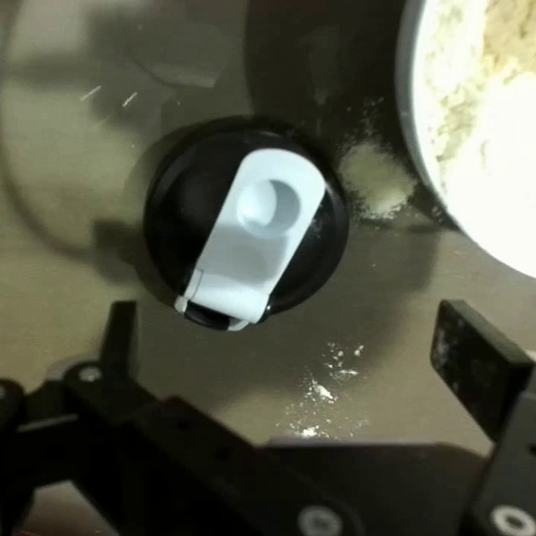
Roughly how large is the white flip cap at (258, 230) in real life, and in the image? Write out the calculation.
Physical size ≈ 7.7 cm
Endpoints: (220, 313), (294, 153)
Size in the image = √((294 − 220)² + (313 − 153)²) = 176 px
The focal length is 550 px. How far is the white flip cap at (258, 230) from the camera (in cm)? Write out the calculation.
Distance from the camera = focal length × physical size ÷ size in the image = 550 × 7.7 ÷ 176 = 24.1 cm
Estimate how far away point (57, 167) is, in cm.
26.8
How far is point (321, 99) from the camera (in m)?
0.245
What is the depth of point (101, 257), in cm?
28.8
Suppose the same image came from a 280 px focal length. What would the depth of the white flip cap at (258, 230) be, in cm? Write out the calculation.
Distance from the camera = focal length × physical size ÷ size in the image = 280 × 7.7 ÷ 176 = 12.2 cm
